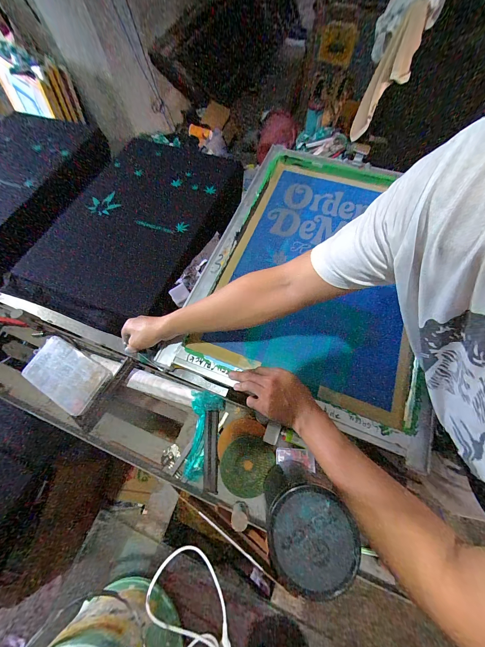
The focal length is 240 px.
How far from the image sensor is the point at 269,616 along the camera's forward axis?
0.360 meters

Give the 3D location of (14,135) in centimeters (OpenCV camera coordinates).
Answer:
(-84.2, -69.4, 89.1)

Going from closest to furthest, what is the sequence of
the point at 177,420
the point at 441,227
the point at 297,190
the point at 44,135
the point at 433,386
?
1. the point at 441,227
2. the point at 433,386
3. the point at 177,420
4. the point at 297,190
5. the point at 44,135

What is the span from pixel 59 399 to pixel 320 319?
57.2 centimetres

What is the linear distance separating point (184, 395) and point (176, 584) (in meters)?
0.273

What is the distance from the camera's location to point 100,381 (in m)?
0.477

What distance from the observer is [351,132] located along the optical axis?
145.2cm

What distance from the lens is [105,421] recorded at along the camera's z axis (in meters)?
0.484

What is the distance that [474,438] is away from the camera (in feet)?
0.993

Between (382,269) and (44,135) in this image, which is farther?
(44,135)

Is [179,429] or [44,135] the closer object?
[179,429]

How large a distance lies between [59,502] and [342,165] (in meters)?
1.130

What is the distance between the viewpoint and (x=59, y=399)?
486mm

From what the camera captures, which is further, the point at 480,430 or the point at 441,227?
the point at 480,430

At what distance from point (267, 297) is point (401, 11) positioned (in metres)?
1.829

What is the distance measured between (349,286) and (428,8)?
1763 mm

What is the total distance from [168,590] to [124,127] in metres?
2.320

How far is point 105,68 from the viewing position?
1303mm

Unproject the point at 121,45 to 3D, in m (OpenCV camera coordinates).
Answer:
(-0.600, -1.380, 1.201)

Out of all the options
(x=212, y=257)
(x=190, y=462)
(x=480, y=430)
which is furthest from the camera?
(x=212, y=257)

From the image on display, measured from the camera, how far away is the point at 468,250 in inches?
8.09

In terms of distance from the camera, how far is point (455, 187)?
19.8 centimetres

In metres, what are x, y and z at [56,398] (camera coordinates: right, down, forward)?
(-0.376, 0.152, 0.488)
